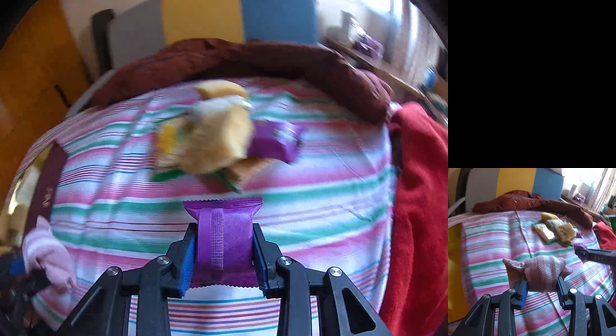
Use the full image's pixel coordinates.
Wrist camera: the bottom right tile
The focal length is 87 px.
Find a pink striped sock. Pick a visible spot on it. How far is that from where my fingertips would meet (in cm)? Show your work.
Where the fingertips would meet: pixel (541, 273), depth ≈ 13.1 cm
Pink striped sock: pixel (542, 272), depth ≈ 9.3 cm
Ahead = object depth - fingertip depth = 9.3 - 13.1 = -3.8 cm
Right of the fingertips ≈ 0.1 cm
Down from the fingertips ≈ -1.1 cm
Total distance = √(ahead² + right² + down²) = √((-3.8)² + 0.1² + (-1.1)²) = 4.0 cm
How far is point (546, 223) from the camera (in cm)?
33.3
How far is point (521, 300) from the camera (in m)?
0.064
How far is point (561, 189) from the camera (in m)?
0.848
